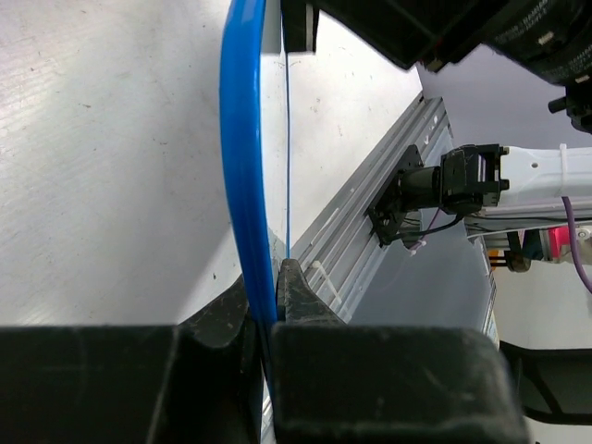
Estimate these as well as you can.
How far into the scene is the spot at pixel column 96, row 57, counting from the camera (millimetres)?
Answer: 247 millimetres
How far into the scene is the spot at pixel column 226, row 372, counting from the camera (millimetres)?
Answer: 52 millimetres
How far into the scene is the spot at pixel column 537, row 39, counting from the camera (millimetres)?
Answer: 212 millimetres
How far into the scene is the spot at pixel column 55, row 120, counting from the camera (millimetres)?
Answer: 226 millimetres
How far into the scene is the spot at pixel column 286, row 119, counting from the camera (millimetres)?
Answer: 389 millimetres
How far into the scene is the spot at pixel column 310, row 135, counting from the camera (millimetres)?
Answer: 419 millimetres
